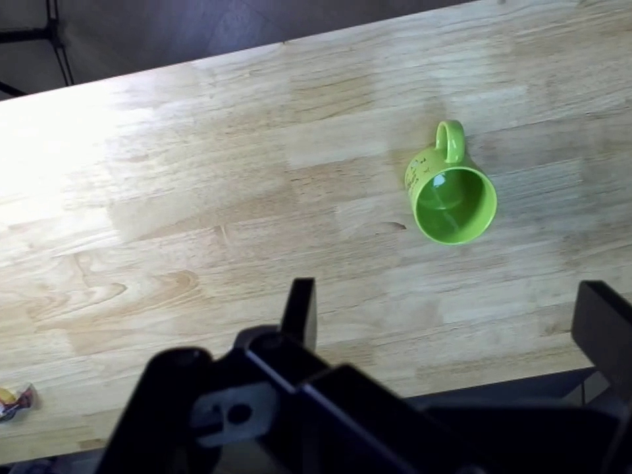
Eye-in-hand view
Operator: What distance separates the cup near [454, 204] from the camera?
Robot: Roughly 22.3 in
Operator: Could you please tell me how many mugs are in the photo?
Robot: Just one
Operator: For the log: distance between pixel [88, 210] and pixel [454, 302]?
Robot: Roughly 18.8 in
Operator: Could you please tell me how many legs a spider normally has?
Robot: A spider normally has eight legs.
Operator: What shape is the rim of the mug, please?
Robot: The rim of the mug is round.
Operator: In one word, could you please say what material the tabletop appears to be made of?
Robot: Wood
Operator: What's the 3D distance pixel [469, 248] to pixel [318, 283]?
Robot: Roughly 7.9 in
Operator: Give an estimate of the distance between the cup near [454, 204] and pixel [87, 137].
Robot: Roughly 17.0 in
